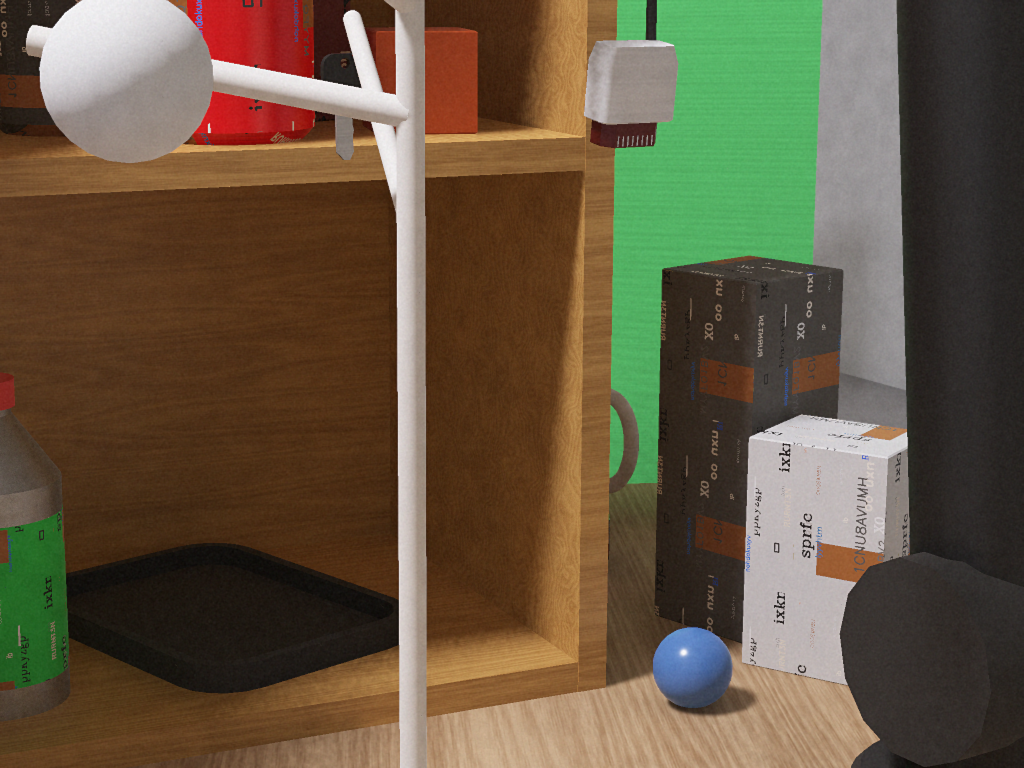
- Estimate the extra distance from the camera to the box at (722, 395) compared with the ball at (126, 78).
(A) 23.6 inches (B) 38.9 inches
- A
- Give me the depth of the plug at (630, 91).
(A) 26.5 inches (B) 57.5 inches (C) 39.0 inches
- A
- Q: distance between the ball at (126, 78) and the surface at (826, 538)?
(A) 7.1 inches (B) 13.1 inches (C) 24.4 inches
- C
- What distance separates the surface at (384, 198) from the plug at (630, 91)?
(A) 64.2 inches (B) 21.4 inches (C) 37.1 inches
- B
- Which is closest to the camera between the surface at (384, 198) and the surface at (834, 672)?
(A) the surface at (834, 672) (B) the surface at (384, 198)
- A
- Looking at this photo, what's the depth of the surface at (458, 482)?
(A) 21.2 inches (B) 10.0 inches (C) 45.1 inches (D) 4.7 inches
- C
